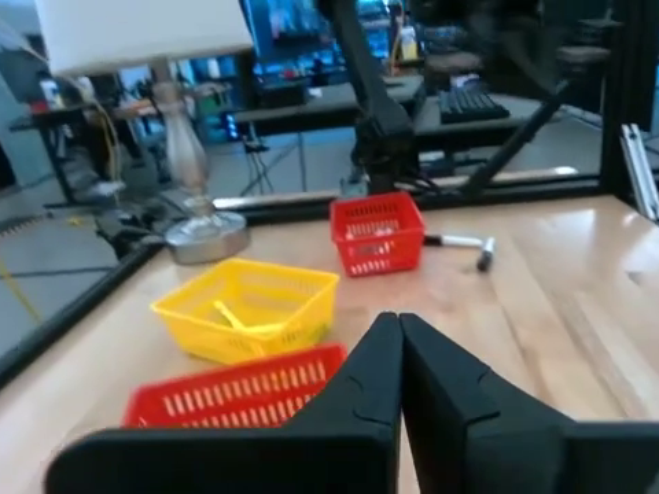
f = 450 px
the spot at pixel column 41, row 231 z-depth: 376.4 centimetres
camera-to-spot at pixel column 41, row 288 distance: 265.0 centimetres
depth of the spot at pixel column 468, row 151: 104.7 centimetres
the spot at pixel column 65, row 88 to the spot at pixel column 180, row 174 depth separation: 308.4 centimetres
line length the spot at pixel column 468, row 151 to the spot at pixel column 65, row 88: 382.9 centimetres
nearest to cam (the spot at pixel column 150, row 43|the spot at pixel column 575, row 216): The spot at pixel column 150, row 43
